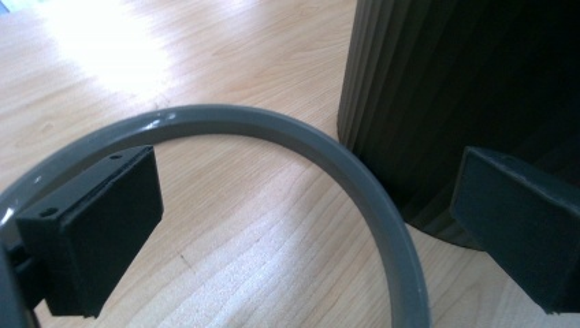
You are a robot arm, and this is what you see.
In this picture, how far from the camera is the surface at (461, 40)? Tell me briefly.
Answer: Roughly 4.3 in from the viewpoint.
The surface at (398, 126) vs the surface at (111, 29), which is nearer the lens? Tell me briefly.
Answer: The surface at (398, 126), it seems.
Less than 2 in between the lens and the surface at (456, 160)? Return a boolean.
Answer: False
